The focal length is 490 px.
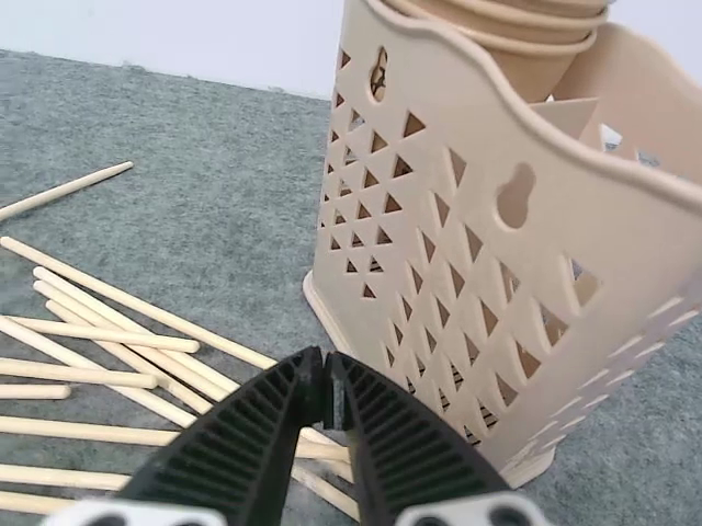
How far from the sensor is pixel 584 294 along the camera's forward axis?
0.12m

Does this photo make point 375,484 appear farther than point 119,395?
No

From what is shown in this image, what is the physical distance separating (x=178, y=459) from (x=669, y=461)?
0.23 m

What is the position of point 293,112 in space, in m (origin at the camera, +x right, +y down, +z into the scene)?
(-0.055, -0.122, 0.398)

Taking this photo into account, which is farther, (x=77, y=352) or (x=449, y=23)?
(x=77, y=352)

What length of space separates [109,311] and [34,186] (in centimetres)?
11.3

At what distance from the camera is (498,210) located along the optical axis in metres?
0.13

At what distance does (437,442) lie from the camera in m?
0.09

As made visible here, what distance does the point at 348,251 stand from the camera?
0.694 ft

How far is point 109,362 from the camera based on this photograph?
0.700 feet

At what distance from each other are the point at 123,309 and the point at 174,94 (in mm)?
217

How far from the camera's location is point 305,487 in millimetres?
192

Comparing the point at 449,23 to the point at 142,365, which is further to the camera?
the point at 142,365

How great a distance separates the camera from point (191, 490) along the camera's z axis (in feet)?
0.26

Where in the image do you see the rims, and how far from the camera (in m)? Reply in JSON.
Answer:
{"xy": [516, 33], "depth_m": 0.138}

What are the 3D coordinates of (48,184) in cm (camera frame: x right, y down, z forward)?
(-18.1, -4.6, 28.7)

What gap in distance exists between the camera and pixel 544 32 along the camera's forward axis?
0.458 ft

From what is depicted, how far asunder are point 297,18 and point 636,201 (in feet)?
1.17
